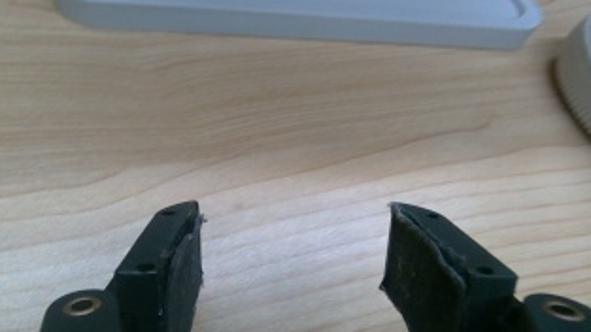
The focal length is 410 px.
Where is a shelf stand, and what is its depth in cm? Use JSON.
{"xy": [299, 12], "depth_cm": 18.5}
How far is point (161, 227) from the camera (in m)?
0.088
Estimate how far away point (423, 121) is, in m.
0.175
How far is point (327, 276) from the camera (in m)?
0.132
